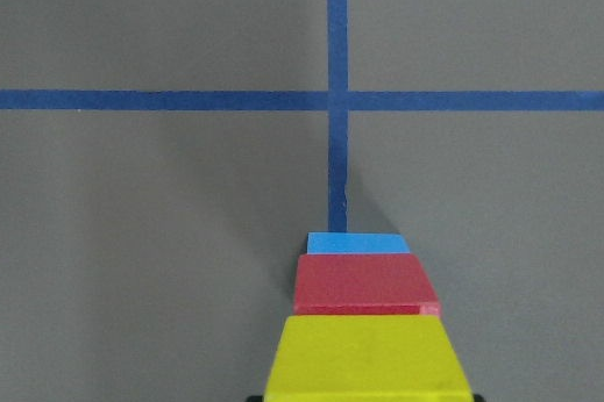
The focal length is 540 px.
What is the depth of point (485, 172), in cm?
28.0
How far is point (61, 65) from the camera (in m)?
0.273
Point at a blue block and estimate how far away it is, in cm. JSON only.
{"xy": [357, 243], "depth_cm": 27.0}
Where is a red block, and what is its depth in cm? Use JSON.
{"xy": [364, 284], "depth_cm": 20.5}
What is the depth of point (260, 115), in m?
0.276
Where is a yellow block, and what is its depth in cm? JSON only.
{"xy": [367, 360], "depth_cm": 15.4}
